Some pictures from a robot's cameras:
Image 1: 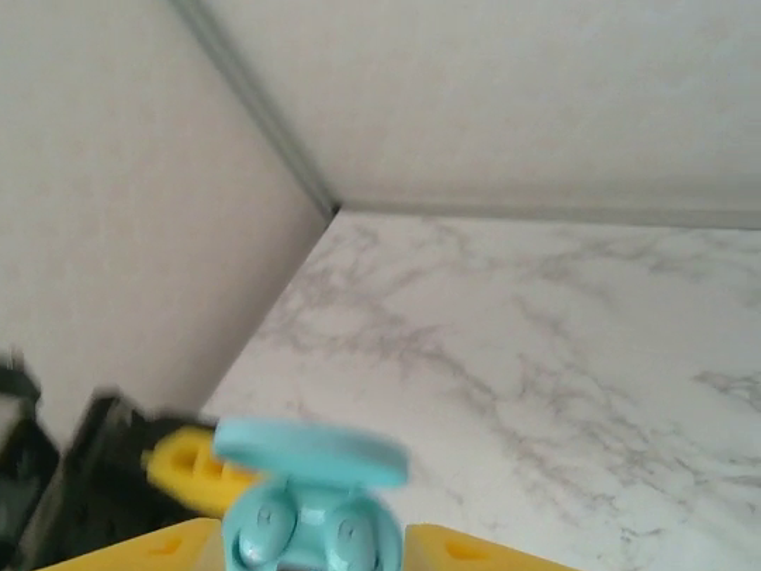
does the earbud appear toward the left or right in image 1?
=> left
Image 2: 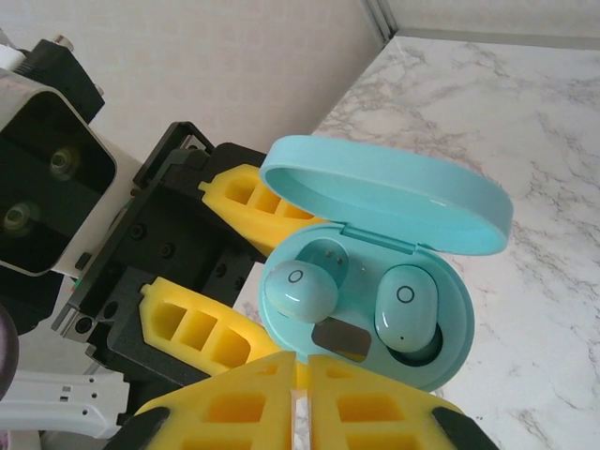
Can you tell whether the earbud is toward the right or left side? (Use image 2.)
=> right
